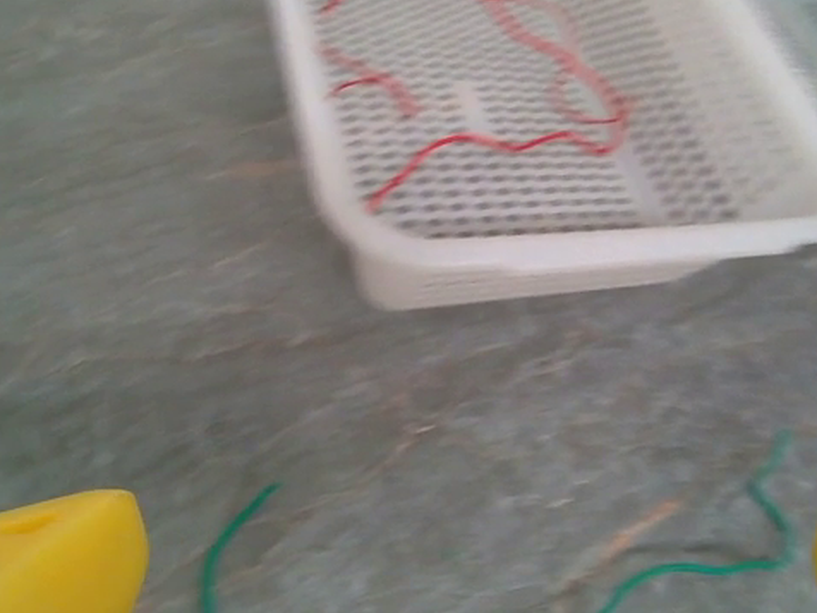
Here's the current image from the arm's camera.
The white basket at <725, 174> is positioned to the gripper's right.
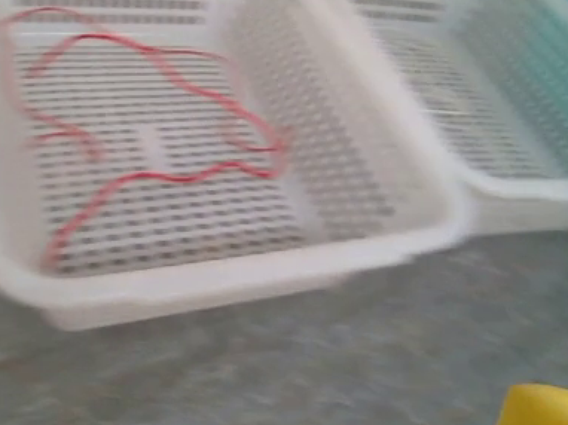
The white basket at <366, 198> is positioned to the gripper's right.
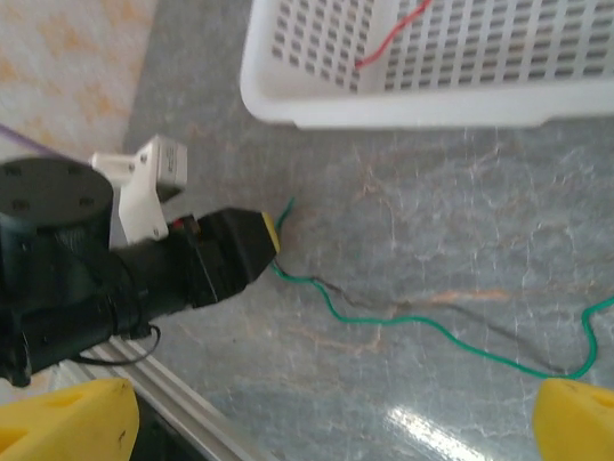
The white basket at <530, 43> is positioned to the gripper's right.
